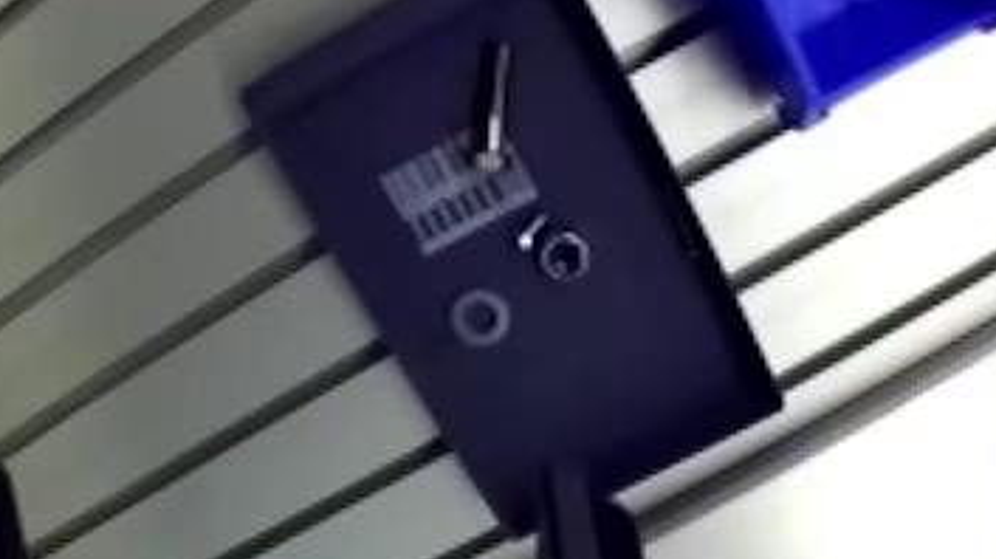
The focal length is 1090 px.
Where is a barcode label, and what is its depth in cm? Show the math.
Position in the image: (452, 199)
Endpoints: (438, 147), (482, 229)
Size in the image = sqrt((482 - 438)**2 + (229 - 147)**2) = 93 px
Actual size ~ 3.6 cm
Distance = focal length * actual size / size in the image = 1090 * 3.6 / 93 = 42.2 cm
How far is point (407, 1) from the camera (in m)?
0.364
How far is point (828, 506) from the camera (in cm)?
45.4
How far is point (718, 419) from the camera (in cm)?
44.4
